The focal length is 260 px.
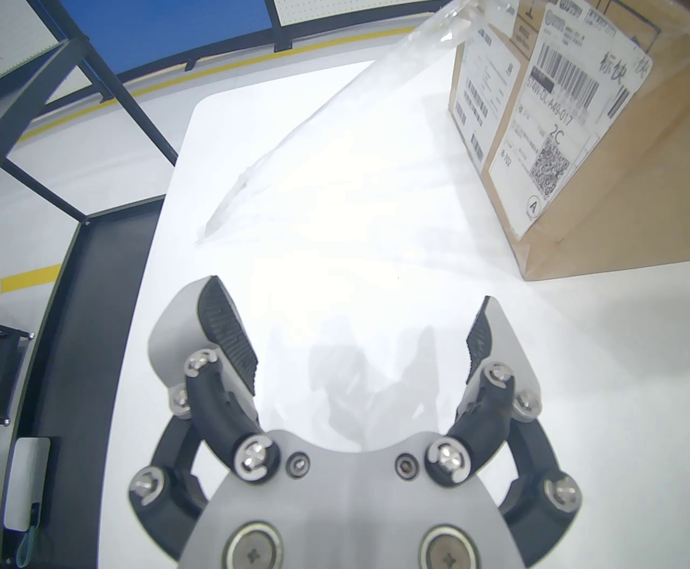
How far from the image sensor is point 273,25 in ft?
5.419

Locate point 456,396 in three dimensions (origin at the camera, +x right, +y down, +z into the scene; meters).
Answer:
(0.069, 0.075, 0.169)

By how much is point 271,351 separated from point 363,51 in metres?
2.110

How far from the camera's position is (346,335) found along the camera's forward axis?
19.6cm

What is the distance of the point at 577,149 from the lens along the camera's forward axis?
0.411 feet

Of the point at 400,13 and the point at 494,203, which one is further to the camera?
the point at 400,13

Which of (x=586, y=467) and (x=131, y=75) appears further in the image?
(x=131, y=75)

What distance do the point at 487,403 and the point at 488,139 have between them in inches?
8.85

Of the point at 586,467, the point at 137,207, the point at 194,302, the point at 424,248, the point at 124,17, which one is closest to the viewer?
the point at 194,302

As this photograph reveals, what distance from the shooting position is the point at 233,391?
0.264 ft

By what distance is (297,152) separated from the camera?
0.968ft

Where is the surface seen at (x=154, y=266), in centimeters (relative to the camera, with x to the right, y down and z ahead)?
(-20.0, -1.7, 25.2)

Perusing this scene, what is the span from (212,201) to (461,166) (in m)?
0.265

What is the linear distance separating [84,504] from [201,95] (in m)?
2.086

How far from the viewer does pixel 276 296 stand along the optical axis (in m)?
0.220

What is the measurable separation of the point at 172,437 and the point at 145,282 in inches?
9.00

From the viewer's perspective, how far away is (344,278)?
0.714ft

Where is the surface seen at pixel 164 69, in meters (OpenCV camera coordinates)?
(-1.396, -1.585, 1.769)

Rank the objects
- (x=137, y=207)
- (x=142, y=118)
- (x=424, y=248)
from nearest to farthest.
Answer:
(x=424, y=248)
(x=142, y=118)
(x=137, y=207)

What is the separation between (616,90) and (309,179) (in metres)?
0.241

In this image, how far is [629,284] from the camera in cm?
18.2

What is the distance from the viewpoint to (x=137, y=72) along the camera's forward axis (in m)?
1.695

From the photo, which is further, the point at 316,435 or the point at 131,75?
the point at 131,75
